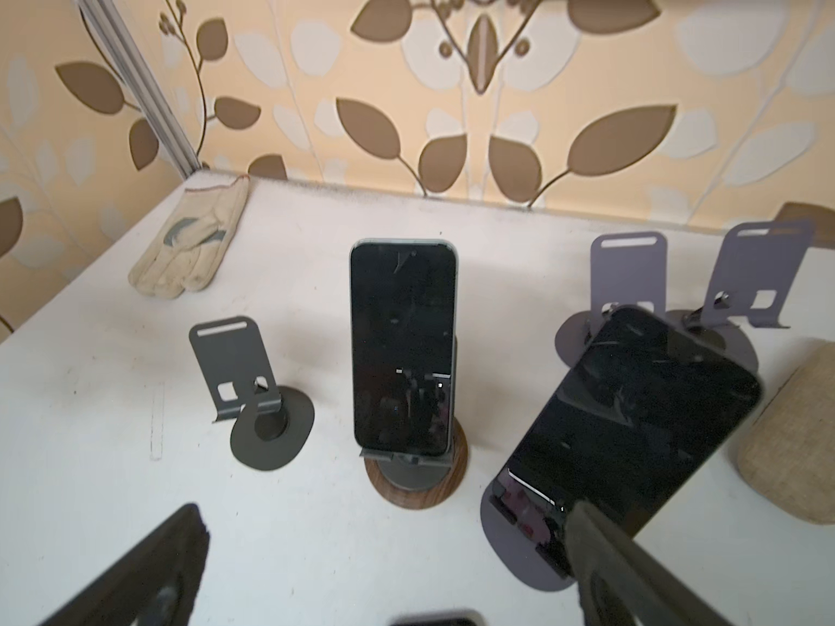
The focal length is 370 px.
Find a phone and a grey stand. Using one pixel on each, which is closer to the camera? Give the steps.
Phone: at (400, 272), depth ≈ 23.4 cm
Grey stand: at (245, 371), depth ≈ 31.7 cm
Depths: 23.4 < 31.7
Answer: phone
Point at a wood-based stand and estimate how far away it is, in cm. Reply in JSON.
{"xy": [415, 500], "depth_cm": 30.7}
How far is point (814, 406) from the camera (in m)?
0.274
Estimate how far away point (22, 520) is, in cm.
35.2
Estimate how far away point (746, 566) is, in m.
0.255
